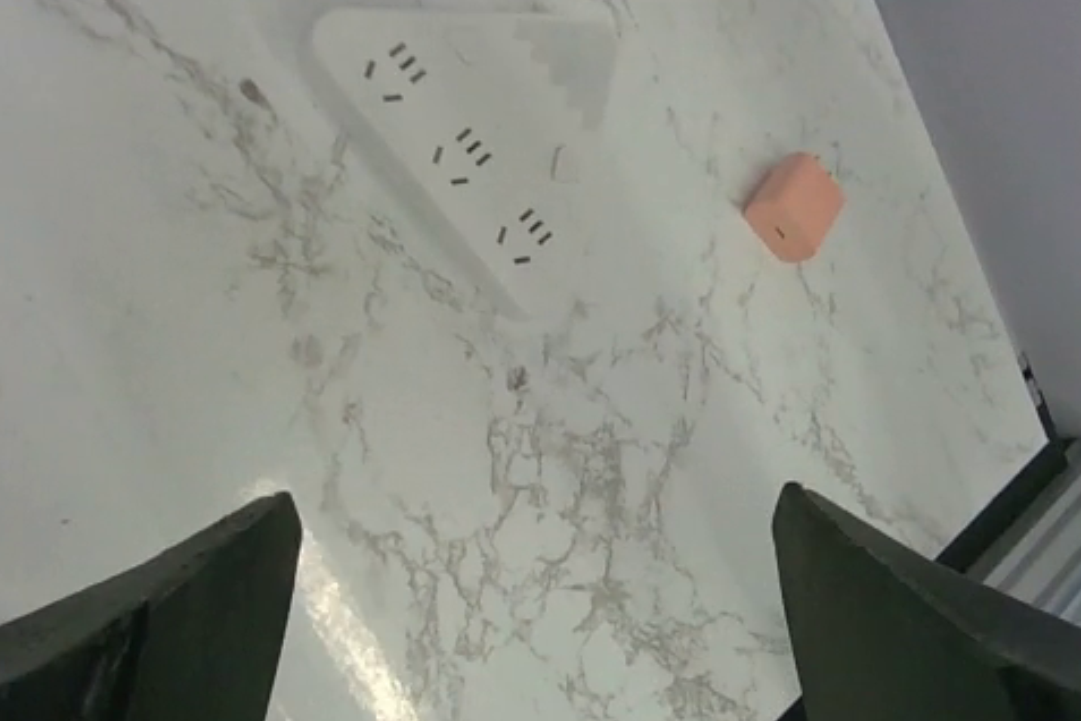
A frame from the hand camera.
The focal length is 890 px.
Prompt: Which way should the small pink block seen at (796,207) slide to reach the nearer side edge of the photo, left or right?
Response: right

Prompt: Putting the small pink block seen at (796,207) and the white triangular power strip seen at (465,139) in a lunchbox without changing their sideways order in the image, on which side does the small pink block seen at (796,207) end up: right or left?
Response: right

